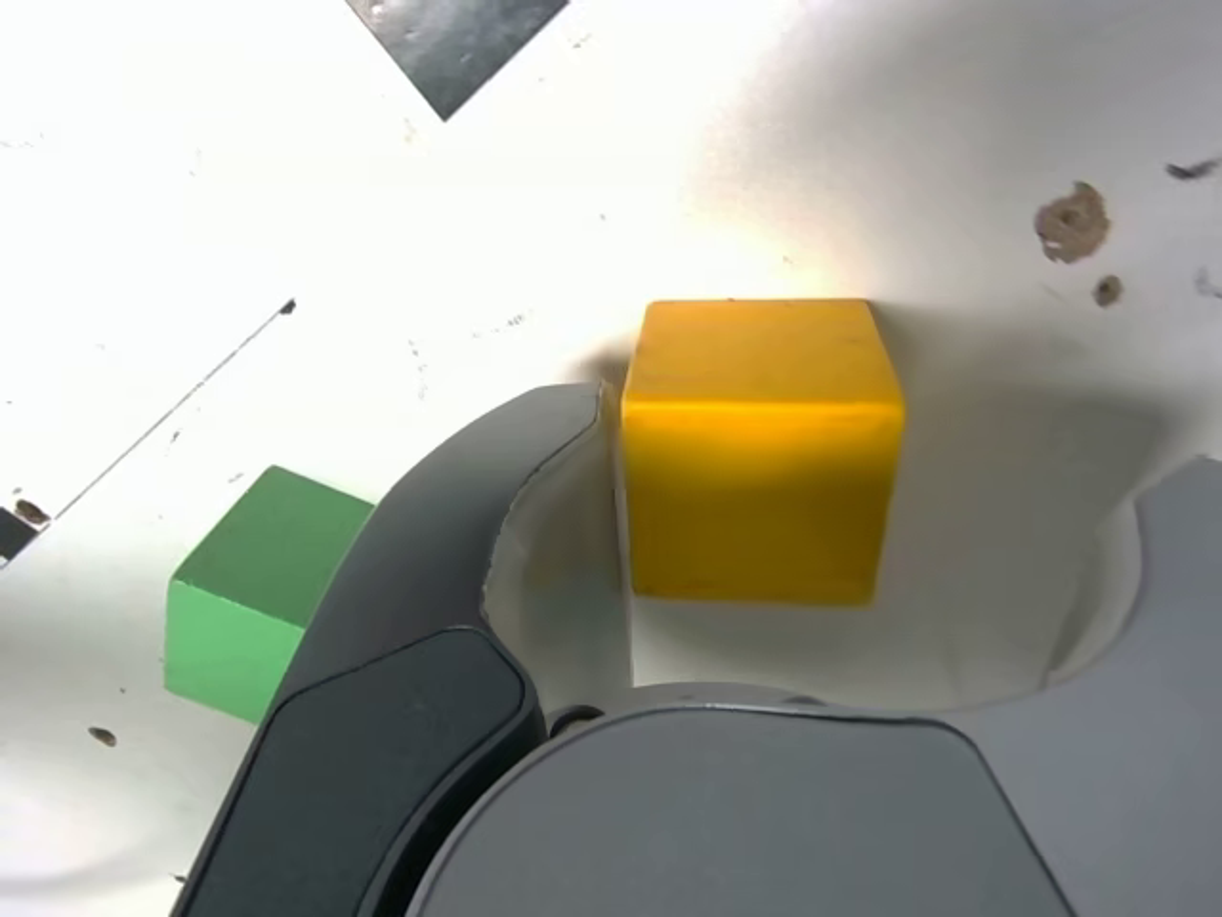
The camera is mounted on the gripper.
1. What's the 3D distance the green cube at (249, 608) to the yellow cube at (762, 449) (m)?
approx 0.106 metres
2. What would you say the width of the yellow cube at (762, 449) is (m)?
It measures about 0.039 metres.
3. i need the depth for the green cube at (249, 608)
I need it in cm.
It's about 14.7 centimetres away.
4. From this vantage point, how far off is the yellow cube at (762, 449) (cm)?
Looks like 10.7 centimetres.
